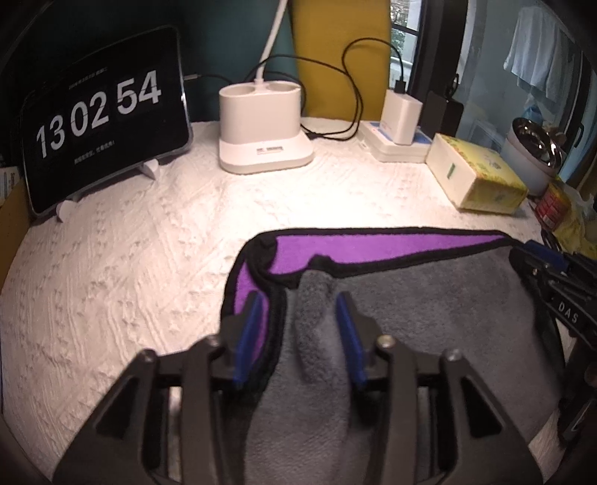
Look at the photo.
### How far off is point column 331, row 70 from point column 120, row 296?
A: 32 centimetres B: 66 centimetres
A

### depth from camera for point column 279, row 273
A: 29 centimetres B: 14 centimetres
B

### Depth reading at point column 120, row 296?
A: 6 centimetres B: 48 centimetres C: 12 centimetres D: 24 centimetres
C

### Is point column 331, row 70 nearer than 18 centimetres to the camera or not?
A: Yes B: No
B

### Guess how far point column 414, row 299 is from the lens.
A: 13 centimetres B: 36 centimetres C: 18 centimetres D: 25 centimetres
A

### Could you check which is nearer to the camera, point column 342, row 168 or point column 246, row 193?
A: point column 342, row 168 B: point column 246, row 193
B

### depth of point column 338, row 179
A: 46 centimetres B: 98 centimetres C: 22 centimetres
C

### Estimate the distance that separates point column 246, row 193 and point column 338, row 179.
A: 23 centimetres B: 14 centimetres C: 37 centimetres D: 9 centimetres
D

